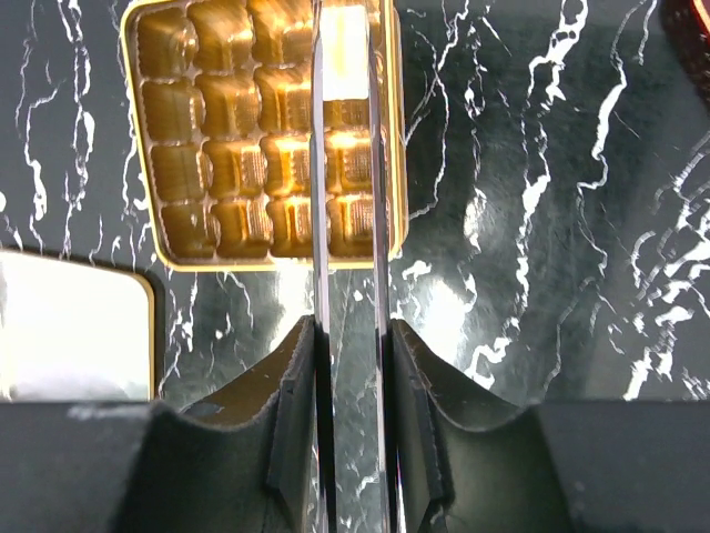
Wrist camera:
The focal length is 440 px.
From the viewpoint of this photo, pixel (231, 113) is 13 in away.
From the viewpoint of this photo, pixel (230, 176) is 13 in away.
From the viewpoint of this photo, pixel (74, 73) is 14 in away.
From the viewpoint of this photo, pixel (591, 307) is 13 in away.
